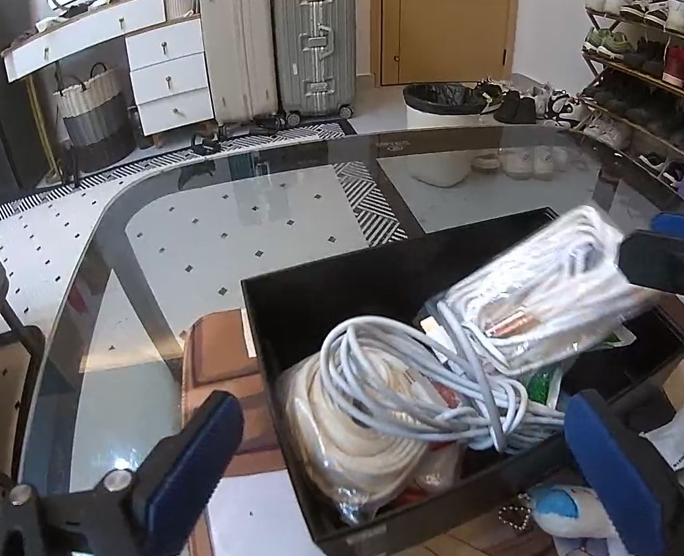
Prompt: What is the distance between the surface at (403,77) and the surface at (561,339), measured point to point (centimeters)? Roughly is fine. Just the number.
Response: 235

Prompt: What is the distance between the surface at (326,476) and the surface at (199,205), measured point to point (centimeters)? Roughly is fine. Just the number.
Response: 34

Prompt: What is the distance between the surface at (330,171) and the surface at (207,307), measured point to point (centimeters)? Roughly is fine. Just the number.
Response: 22

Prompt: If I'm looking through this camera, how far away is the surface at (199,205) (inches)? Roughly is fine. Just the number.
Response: 16

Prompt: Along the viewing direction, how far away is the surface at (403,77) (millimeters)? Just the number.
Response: 2150

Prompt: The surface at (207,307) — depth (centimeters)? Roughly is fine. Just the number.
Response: 28

